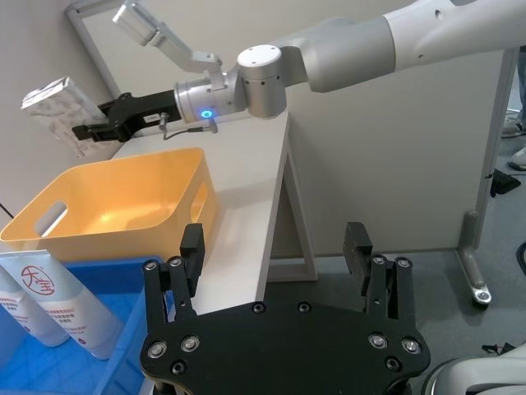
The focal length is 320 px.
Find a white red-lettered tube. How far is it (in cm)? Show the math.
Pixel: (61, 299)
Endpoints: (48, 312), (80, 280)
Size in the image = sqrt((80 - 48)^2 + (312 - 280)^2) = 45 px
Actual size: about 5.4 cm
Depth = focal length * actual size / size in the image = 320 * 5.4 / 45 = 38.4 cm
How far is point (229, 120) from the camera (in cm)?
97.7
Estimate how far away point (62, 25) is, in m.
0.79
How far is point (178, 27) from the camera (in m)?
0.78
